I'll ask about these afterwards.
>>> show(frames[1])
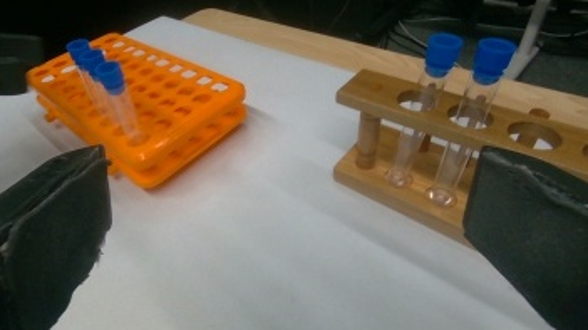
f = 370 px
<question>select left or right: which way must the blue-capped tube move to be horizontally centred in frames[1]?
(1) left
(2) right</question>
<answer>2</answer>
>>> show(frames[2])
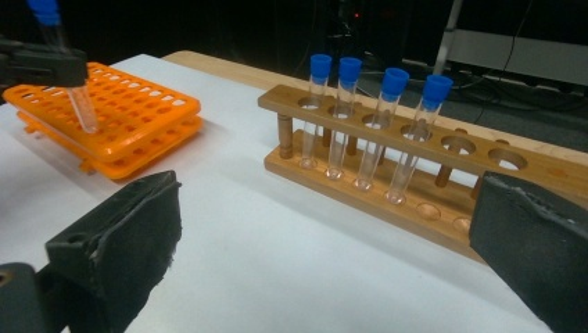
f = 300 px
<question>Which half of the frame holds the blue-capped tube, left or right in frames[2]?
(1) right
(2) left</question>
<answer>1</answer>
